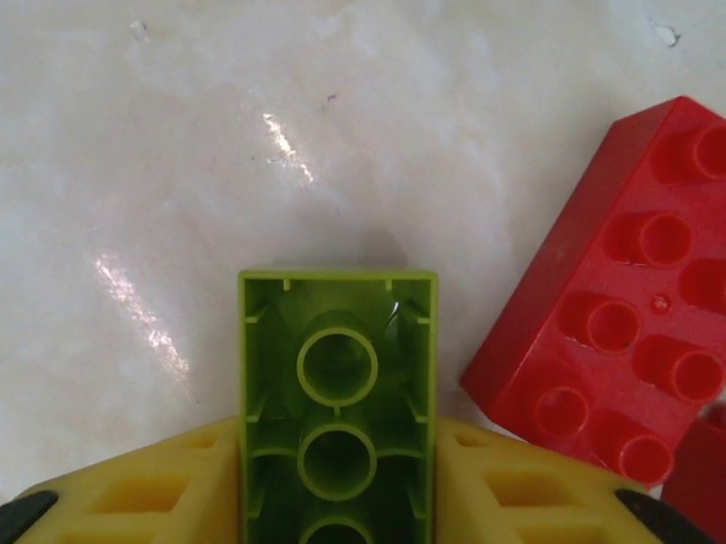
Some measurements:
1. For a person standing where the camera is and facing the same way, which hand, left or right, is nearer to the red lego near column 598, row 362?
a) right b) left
a)
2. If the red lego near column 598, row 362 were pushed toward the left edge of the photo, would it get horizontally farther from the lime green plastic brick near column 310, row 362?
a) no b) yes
a)
